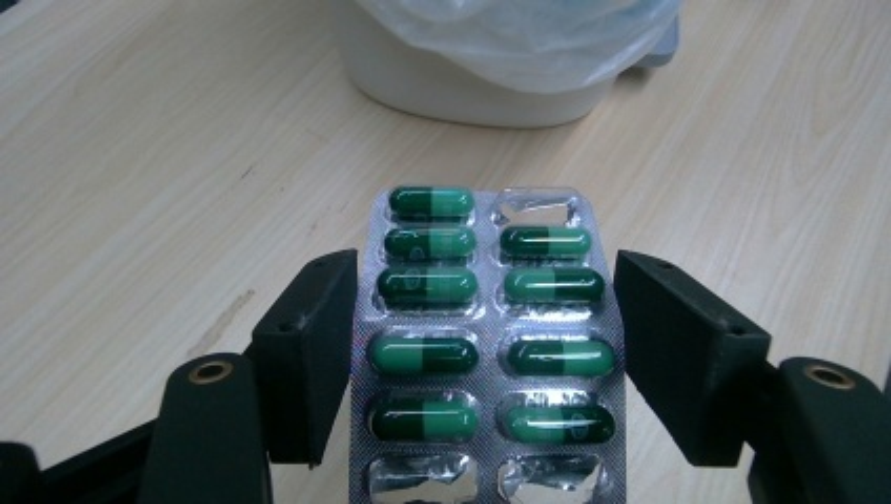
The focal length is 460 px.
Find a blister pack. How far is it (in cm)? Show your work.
Pixel: (486, 421)
Endpoints: (356, 345), (623, 345)
Size in the image = 623 - 356 = 267 px
Real size ≈ 5.0 cm
Distance from the camera = focal length · real size / size in the image = 460 · 5.0 / 267 = 8.6 cm
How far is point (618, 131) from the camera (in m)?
0.283
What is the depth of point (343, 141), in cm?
28.1
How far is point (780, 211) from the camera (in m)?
0.258
